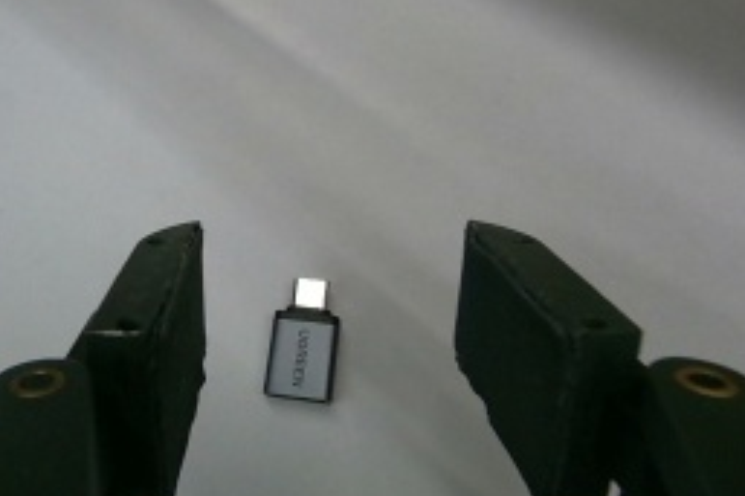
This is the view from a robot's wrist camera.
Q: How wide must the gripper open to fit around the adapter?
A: Roughly 13mm.
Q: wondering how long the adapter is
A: Roughly 26mm.
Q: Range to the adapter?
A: Roughly 134mm.
